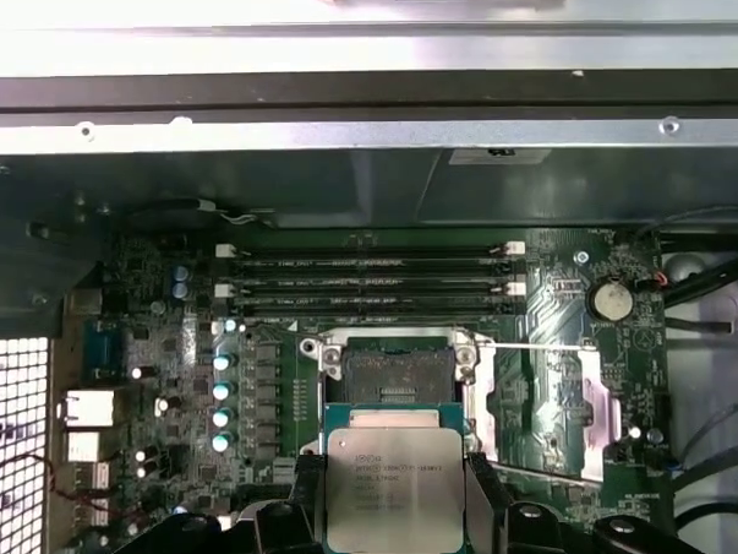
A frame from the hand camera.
Q: Find the distance between the spot at pixel (455, 173) and the camera. Give it in millimetres. Reply in plain English.
A: Roughly 171 millimetres from the viewpoint.
Q: How much is the distance from the spot at pixel (189, 379) to the spot at pixel (452, 452), in millimetres? Reply in plain English.
A: About 161 millimetres apart.
Q: Judging by depth only, is the spot at pixel (452, 452) nearer to the viewer than the spot at pixel (189, 379)?
A: Yes
Q: whats closer to the camera the spot at pixel (667, 146) or the spot at pixel (712, 226)
Reply in plain English.
A: The spot at pixel (667, 146) is the nearer one.
Q: Looking at this photo, what's the depth of the spot at pixel (4, 273), in millimetres? Reply in plain English.
A: Depth: 170 millimetres.
